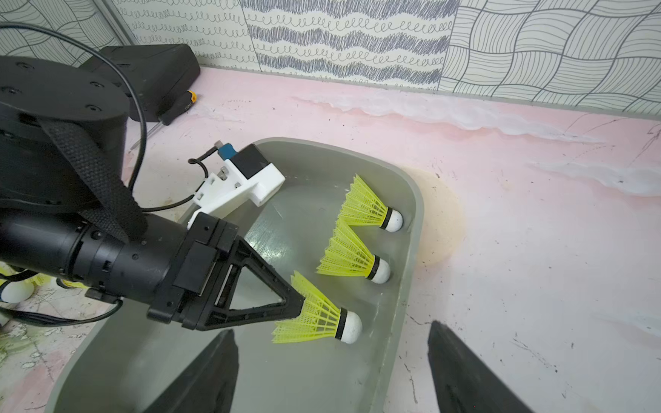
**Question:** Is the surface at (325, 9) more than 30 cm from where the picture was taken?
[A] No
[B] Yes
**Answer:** [B]

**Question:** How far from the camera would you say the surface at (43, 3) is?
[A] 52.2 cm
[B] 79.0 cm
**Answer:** [A]

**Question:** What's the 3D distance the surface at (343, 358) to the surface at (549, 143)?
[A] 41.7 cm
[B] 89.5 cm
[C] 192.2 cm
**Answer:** [A]

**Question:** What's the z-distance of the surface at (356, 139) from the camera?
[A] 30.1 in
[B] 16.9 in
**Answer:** [B]

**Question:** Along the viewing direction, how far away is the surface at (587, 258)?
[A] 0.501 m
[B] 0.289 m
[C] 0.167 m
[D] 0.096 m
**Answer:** [B]

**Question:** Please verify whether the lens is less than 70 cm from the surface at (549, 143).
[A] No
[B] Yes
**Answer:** [B]

